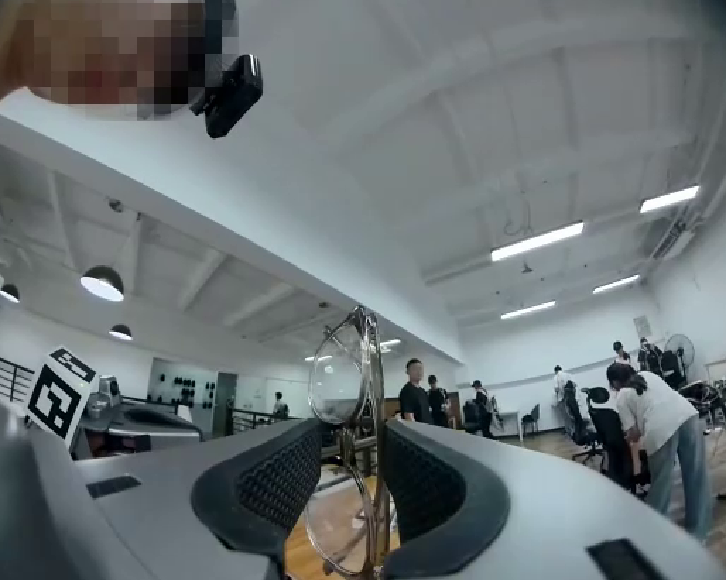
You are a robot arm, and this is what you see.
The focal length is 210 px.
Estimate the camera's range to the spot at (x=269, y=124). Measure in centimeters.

163.2cm

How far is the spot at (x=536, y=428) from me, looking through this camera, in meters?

3.786m

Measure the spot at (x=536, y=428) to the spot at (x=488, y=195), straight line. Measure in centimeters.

540.8cm

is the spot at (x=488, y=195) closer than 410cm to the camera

Yes

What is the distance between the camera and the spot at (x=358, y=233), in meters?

2.346m

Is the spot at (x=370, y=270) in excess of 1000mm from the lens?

Yes

